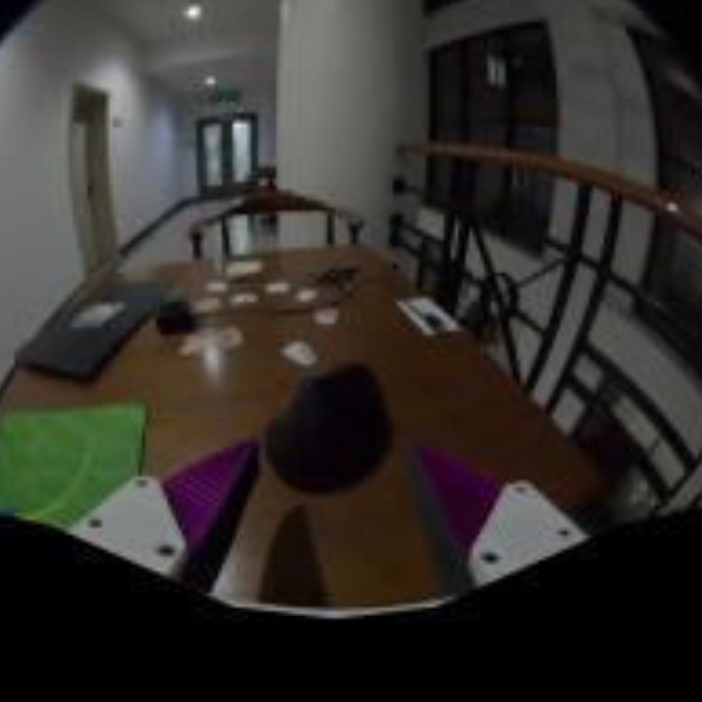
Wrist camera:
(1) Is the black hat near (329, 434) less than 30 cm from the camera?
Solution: yes
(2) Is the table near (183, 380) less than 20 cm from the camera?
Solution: no
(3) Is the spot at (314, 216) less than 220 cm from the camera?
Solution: yes
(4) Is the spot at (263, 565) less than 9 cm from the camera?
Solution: no
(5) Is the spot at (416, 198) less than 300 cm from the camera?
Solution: yes
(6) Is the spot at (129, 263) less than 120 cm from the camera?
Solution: no
